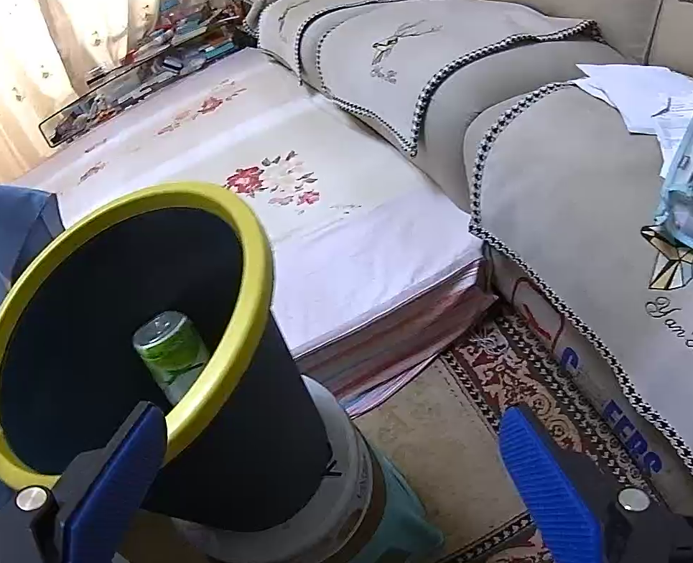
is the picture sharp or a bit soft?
a bit soft and grainy
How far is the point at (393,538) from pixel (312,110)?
Going straight from the point at (393,538) to pixel (312,110) covers 125.6 cm.
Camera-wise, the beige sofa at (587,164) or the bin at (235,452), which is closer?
Of the beige sofa at (587,164) and the bin at (235,452), nearest the camera position is the bin.
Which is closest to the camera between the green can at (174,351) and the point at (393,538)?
Of the green can at (174,351) and the point at (393,538), the camera is closer to the green can.
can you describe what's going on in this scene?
it's an indoor room seen from between two blue gripper pads, with a dark yellow-rimmed bin at the left that has something lying in it. behind it there's a low surface draped in a pale floral cloth, and a sofa with patterned covers runs along the right. a patterned rug covers part of the floor, and some papers sit on the sofa.
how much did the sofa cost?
can't tell from a photo
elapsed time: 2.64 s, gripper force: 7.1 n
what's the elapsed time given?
the elapsed time is 2.64 s.
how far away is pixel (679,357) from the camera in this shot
From where the picture was taken, pixel (679,357) is about 38.6 cm away.
